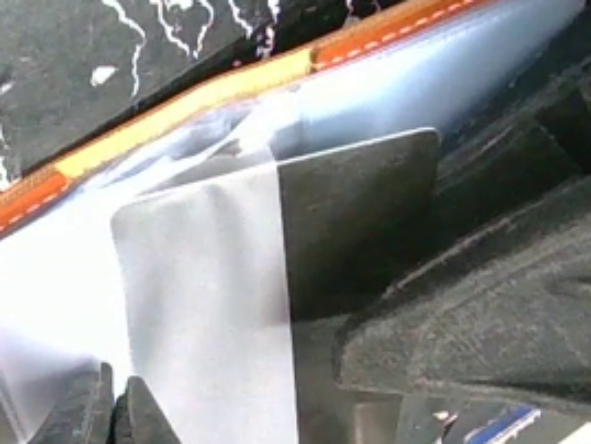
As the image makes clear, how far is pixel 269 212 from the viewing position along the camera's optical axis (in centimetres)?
14.3

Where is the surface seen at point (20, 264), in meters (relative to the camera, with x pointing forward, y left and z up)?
(0.123, 0.041, -0.006)

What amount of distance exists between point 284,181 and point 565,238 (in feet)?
0.137

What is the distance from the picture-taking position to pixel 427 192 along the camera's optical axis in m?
0.153

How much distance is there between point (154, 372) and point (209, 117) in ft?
0.151

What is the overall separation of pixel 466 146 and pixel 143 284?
61mm

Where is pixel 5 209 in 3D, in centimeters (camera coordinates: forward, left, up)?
(12.1, 4.2, 0.2)

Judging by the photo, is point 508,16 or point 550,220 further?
point 508,16

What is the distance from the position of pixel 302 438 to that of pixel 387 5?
0.084 meters

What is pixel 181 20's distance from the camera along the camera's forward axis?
0.128m

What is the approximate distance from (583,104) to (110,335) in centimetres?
8.4

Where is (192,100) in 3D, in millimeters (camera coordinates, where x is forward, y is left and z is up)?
(134, 16, 19)

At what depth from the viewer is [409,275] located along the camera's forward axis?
141 millimetres

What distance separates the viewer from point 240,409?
0.164 meters

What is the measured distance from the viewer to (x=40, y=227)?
0.123 m

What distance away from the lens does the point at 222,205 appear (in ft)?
0.453

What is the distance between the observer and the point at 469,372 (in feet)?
0.476

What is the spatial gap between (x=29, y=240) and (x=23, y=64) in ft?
0.086

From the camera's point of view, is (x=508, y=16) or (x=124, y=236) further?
(x=508, y=16)

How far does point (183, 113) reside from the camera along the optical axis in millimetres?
133
